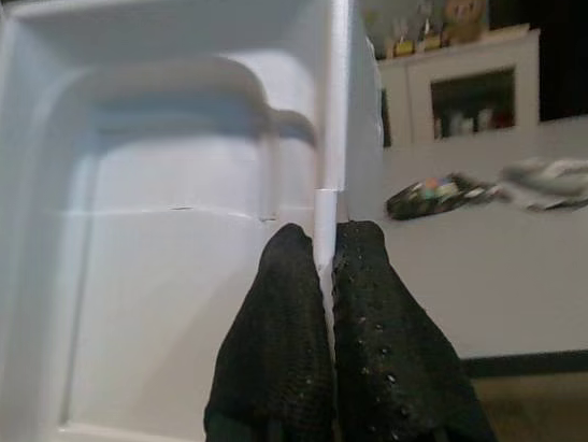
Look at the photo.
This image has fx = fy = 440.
**What's the z-distance of the white foam tray @ <152, 223> from the camera (cm)? A rough figure will do. (Use none if it's out of view.)**
13

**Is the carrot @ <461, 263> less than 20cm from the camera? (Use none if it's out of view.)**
none

**checking depth order, point <504, 351> or point <148, 414> nearer the camera?**
point <148, 414>

